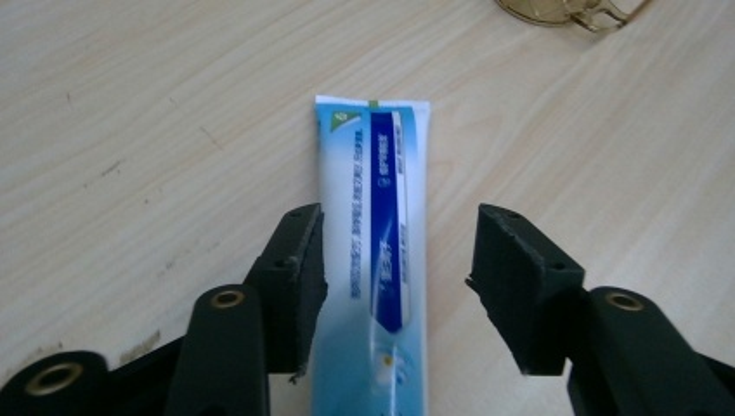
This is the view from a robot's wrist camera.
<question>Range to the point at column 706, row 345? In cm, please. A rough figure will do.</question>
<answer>16 cm</answer>
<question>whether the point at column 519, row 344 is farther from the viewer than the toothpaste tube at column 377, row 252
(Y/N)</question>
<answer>N</answer>
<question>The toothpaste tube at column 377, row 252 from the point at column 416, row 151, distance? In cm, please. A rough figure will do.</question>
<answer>5 cm</answer>
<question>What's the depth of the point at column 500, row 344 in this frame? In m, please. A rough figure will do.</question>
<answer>0.15 m</answer>
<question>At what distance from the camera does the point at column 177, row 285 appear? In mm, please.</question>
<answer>157 mm</answer>
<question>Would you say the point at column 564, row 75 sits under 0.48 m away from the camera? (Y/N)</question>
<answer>Y</answer>
